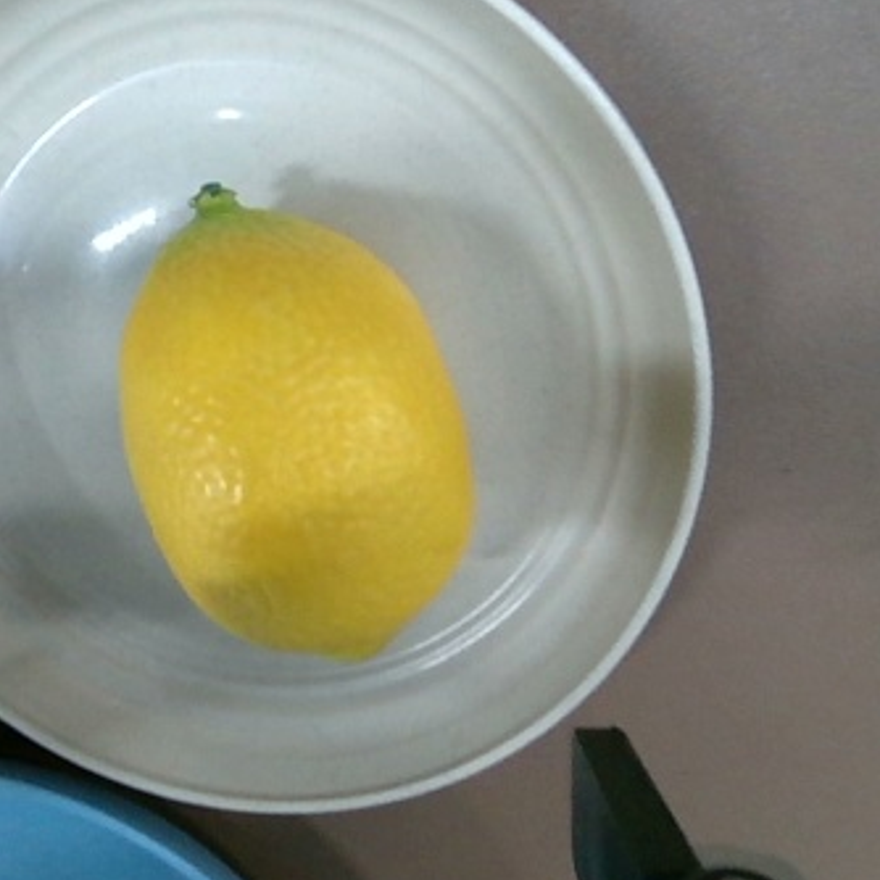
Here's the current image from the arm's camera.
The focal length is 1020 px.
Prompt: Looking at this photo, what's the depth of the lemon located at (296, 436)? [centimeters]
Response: 16.8 centimeters or so.

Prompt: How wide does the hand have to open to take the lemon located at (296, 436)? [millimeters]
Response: Something like 70 millimeters.

